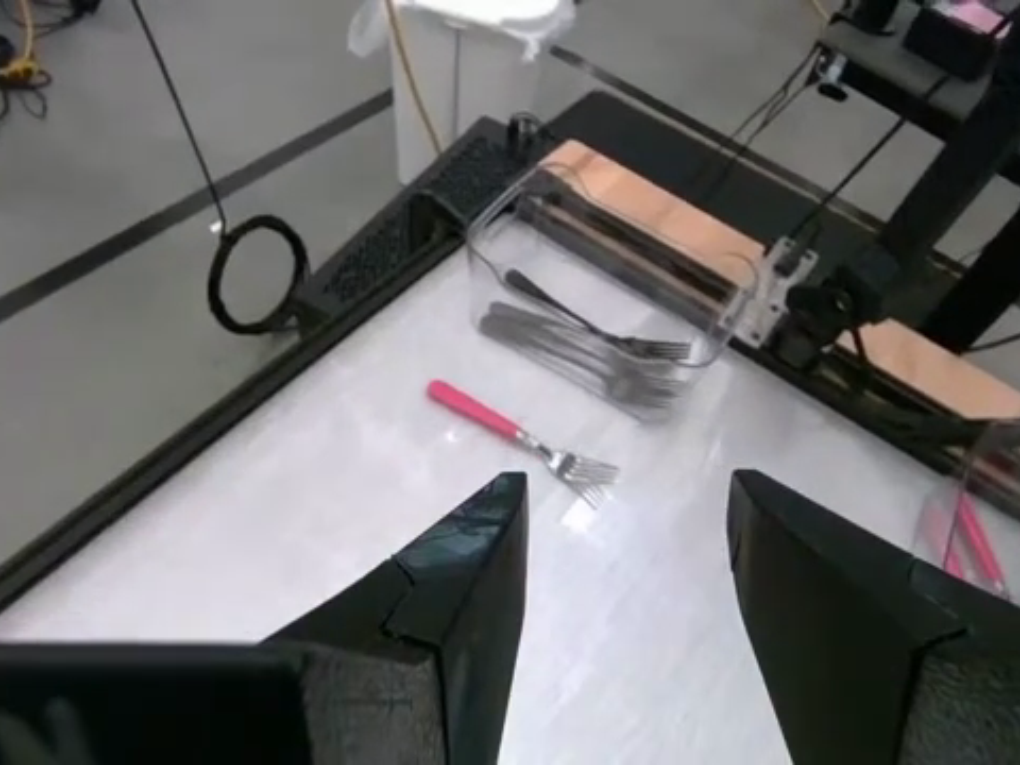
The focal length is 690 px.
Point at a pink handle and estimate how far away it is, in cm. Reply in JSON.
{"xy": [445, 394], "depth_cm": 63.5}
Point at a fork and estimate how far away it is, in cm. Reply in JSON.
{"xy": [585, 474], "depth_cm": 61.7}
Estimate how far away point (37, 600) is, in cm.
48.5
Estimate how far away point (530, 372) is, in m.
0.678
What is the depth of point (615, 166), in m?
0.906
